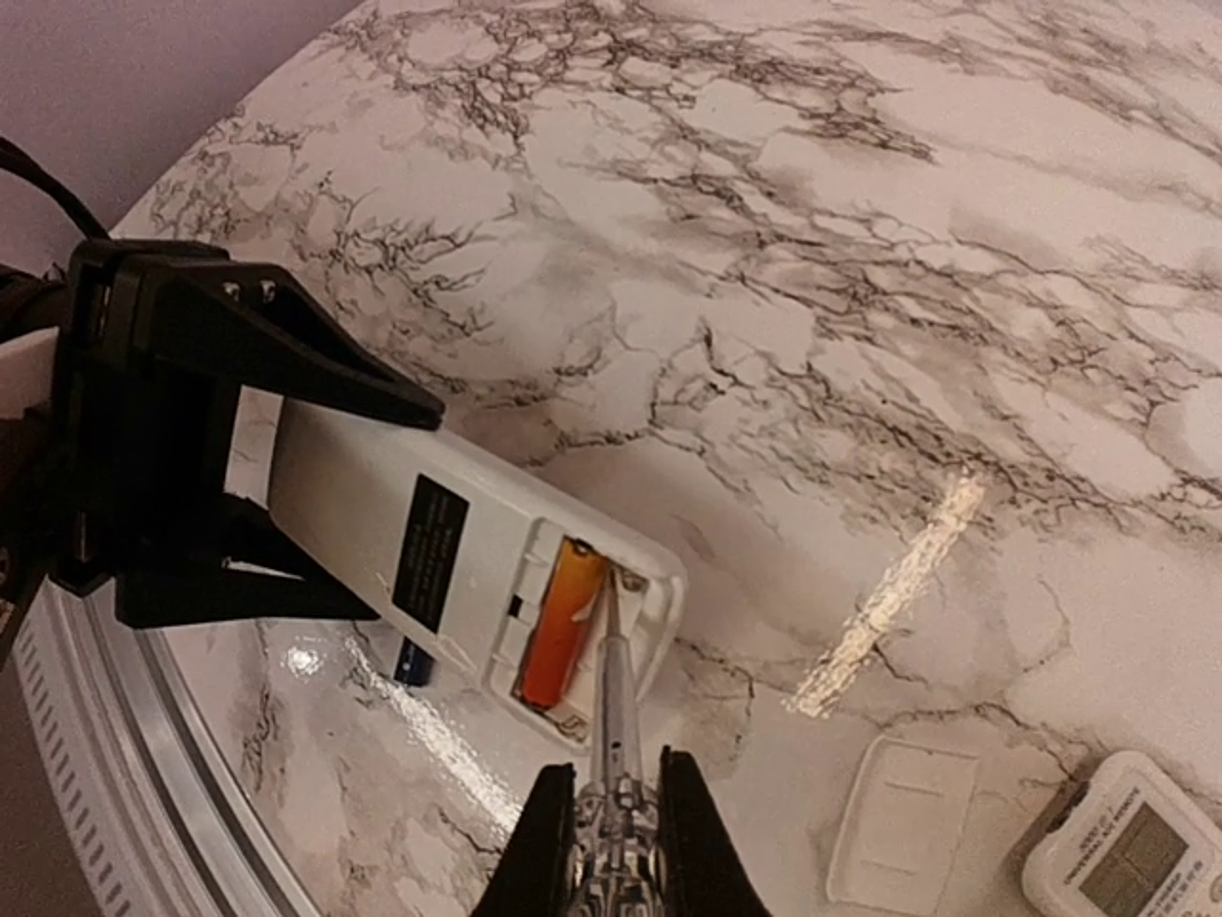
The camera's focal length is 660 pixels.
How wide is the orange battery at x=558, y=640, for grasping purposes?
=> 1.1 centimeters
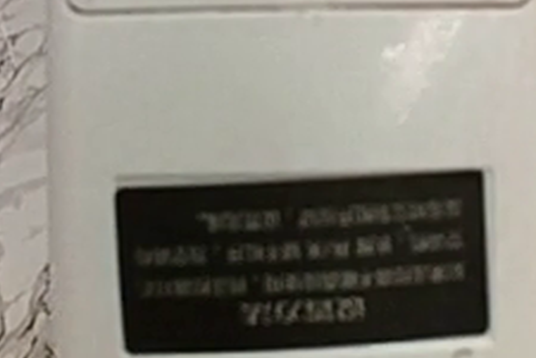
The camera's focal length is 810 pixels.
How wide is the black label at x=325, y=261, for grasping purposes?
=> 1.6 centimeters
